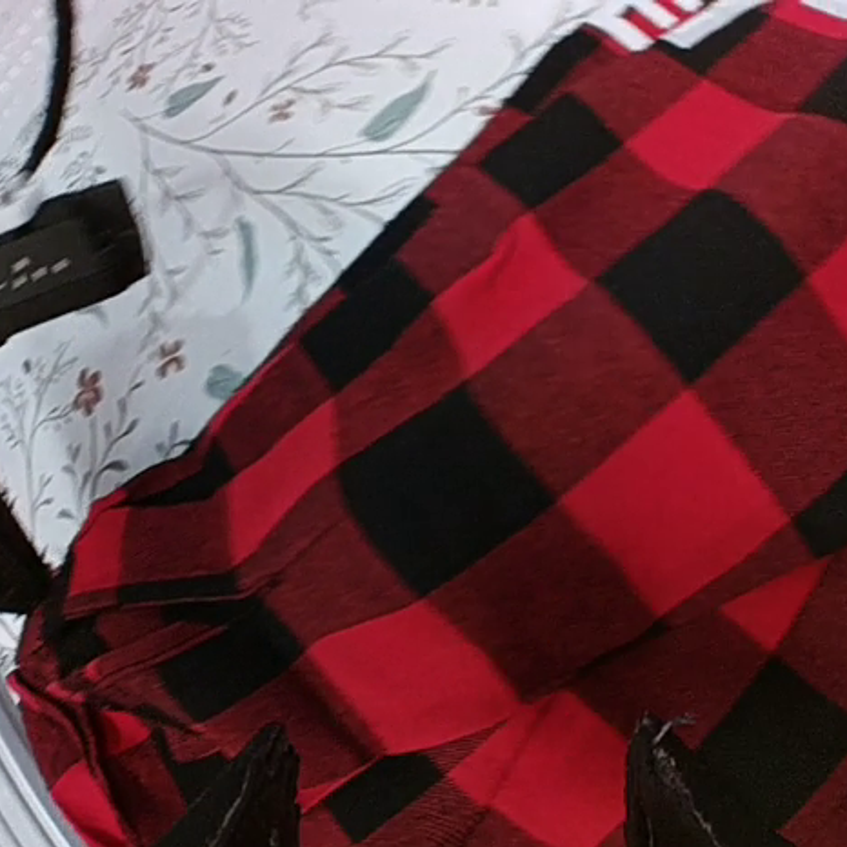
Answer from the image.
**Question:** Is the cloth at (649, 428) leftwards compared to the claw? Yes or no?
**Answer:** No.

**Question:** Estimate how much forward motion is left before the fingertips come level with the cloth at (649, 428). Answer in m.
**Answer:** 0.055m.

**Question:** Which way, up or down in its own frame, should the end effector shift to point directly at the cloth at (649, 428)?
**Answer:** Up.

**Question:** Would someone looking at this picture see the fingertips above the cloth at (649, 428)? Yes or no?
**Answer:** No.

